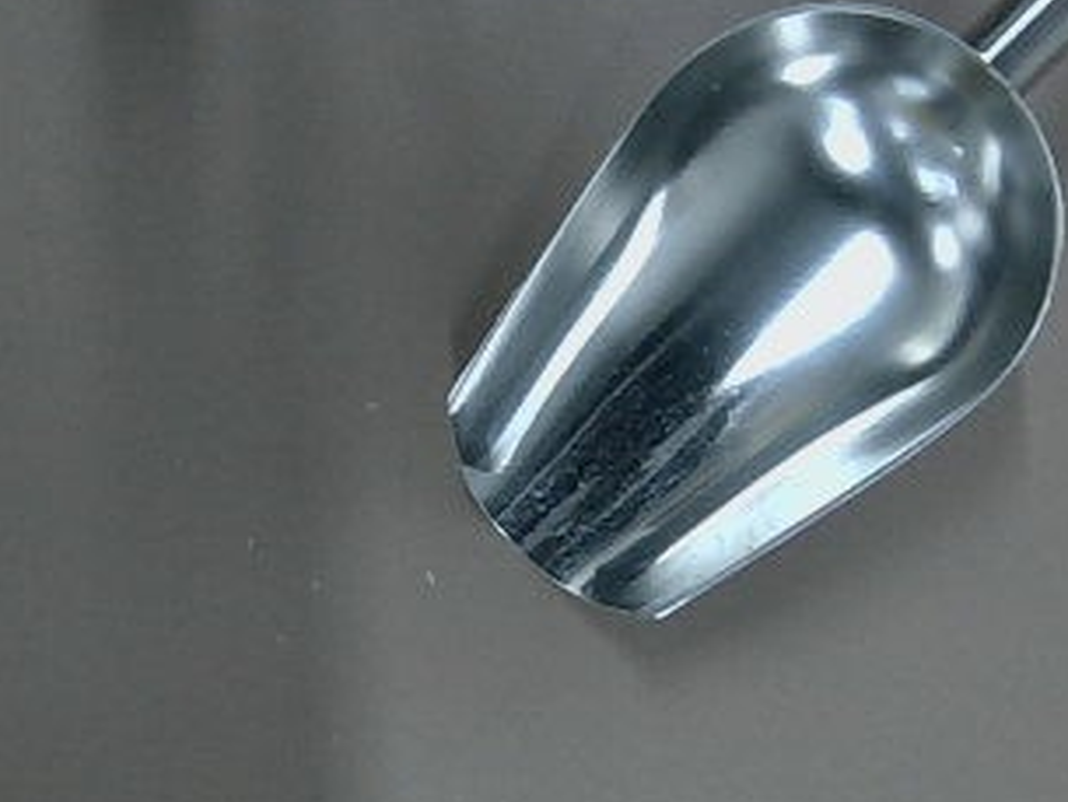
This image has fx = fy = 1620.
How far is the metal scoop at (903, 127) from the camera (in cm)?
34.7
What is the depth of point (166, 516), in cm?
38.6
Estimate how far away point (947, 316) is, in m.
0.355
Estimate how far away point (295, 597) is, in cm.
38.5
